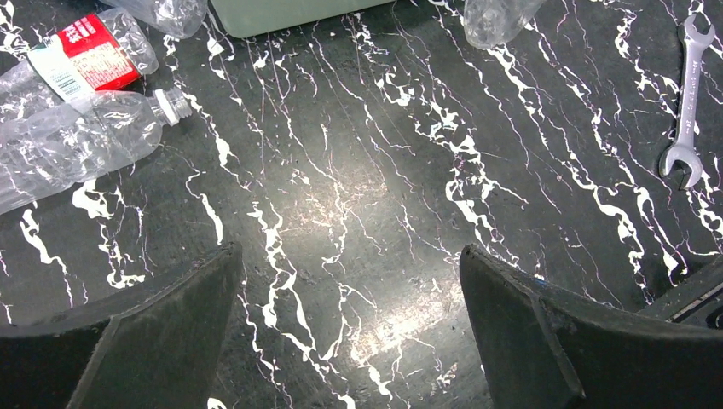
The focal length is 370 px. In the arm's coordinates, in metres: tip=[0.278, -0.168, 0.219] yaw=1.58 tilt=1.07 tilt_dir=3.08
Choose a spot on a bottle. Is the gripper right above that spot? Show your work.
Bottle: pixel (83, 138)
Where the gripper would land: (321, 266)
Offset right in the image ~ -0.194 m
Offset up in the image ~ 0.097 m
Image right, in the arm's axes = (cos(yaw), sin(yaw)) = (cos(1.58), sin(1.58)) = (-0.009, 1.000)
Image up, in the arm's axes = (-sin(yaw), cos(yaw)) = (-1.000, -0.009)
Move = offset right * image right + offset up * image up = -0.194 * (-0.009, 1.000) + 0.097 * (-1.000, -0.009) = (-0.095, -0.195) m
New position = tip + move = (0.278, -0.168) + (-0.095, -0.195) = (0.183, -0.363) m
Distance to move = sqrt((-0.095)**2 + (-0.195)**2) = 0.217 m
Lined up (within 0.02 m)? 0.217 >= 0.02, so no
